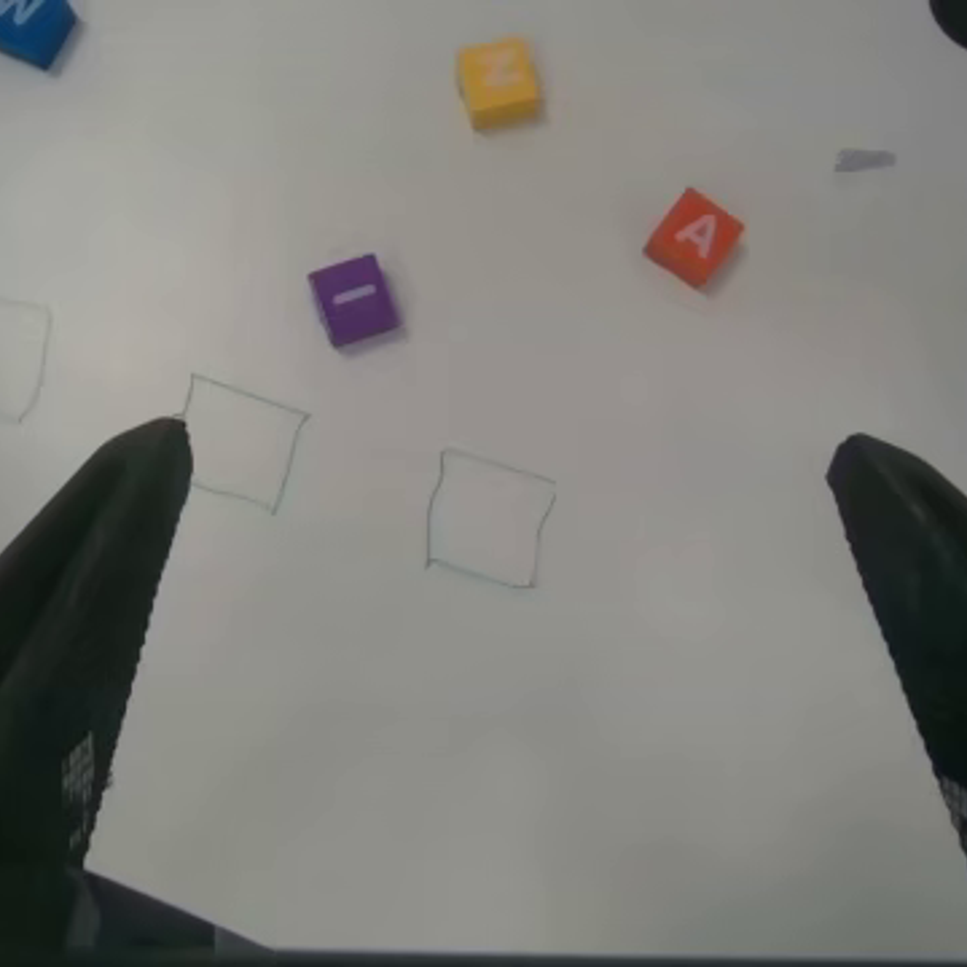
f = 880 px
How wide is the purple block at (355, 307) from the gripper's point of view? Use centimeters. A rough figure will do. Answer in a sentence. The purple block at (355, 307) is approximately 3 cm in width.
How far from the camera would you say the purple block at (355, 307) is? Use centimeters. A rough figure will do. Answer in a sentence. The purple block at (355, 307) is at a depth of 36 cm.
